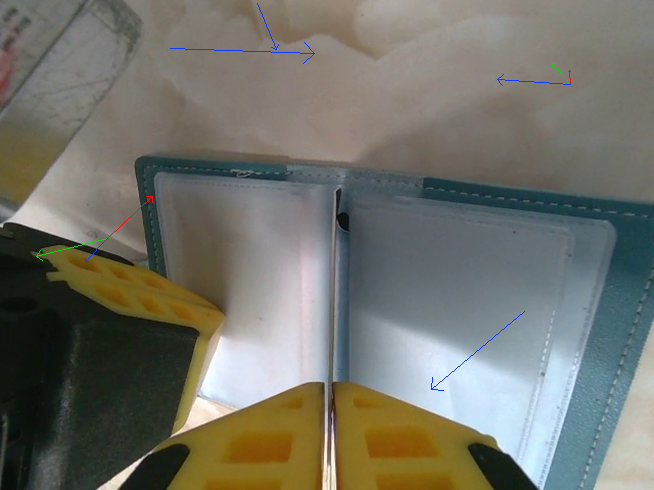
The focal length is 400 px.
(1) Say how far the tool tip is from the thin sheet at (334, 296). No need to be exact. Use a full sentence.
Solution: From the end effector fingertips to the thin sheet at (334, 296) it is 0.05 m.
